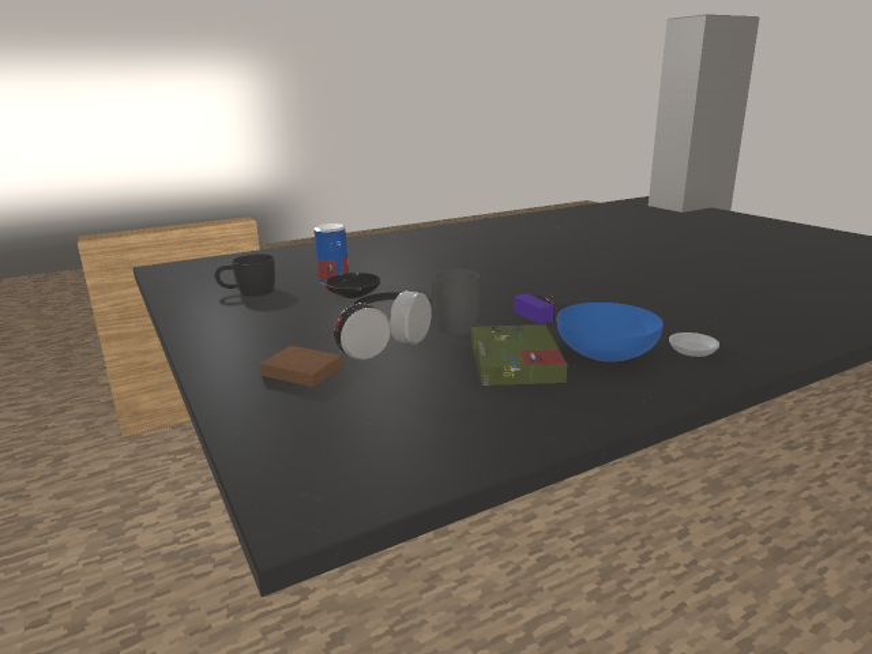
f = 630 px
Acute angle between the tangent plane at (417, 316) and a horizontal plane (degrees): 90°
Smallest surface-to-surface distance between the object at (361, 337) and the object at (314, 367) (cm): 0.9 cm
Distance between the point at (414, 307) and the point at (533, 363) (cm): 22.3 cm
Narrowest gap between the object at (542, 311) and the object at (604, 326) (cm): 7.9 cm
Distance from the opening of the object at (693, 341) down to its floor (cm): 1.1 cm
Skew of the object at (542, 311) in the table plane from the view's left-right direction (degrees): 62°
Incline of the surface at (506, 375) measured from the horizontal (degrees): 90°
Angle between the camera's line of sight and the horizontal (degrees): 21°
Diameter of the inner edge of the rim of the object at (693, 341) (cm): 6.5 cm
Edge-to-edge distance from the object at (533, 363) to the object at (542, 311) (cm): 7.7 cm
